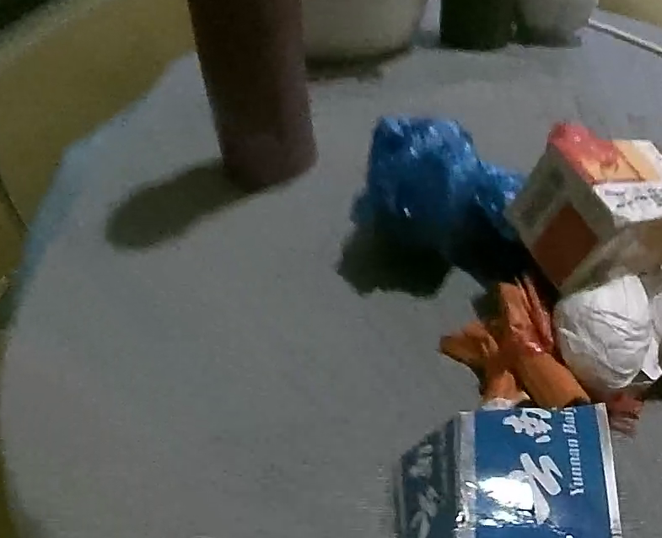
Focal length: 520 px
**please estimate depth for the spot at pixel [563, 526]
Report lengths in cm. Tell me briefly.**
Along the camera's viewing axis, the spot at pixel [563, 526] is 12.5 cm out.

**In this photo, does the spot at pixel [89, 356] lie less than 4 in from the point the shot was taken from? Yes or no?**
no

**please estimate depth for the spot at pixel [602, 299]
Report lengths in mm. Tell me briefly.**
The spot at pixel [602, 299] has a depth from the camera of 175 mm.

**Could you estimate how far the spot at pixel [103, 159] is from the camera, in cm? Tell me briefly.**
The spot at pixel [103, 159] appears at a camera distance of 40.2 cm.

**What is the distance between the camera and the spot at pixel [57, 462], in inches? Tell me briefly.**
The distance between the lens and the spot at pixel [57, 462] is 8.2 in.

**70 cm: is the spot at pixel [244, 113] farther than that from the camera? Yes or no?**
no

